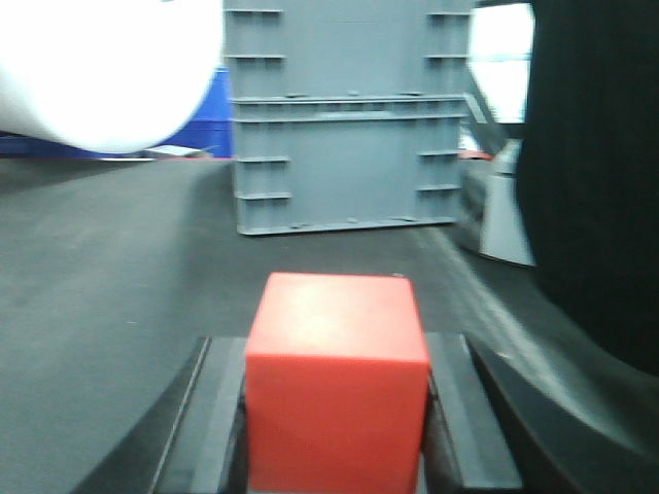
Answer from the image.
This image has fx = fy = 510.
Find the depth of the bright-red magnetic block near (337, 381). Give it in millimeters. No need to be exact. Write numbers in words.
Ninety millimetres
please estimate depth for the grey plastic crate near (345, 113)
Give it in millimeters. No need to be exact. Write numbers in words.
Eight hundred forty millimetres
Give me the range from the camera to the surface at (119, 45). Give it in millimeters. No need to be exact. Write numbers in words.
One thousand one hundred ninety-seven millimetres
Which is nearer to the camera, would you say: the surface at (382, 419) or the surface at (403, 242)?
The surface at (382, 419)
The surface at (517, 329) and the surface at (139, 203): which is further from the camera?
The surface at (139, 203)
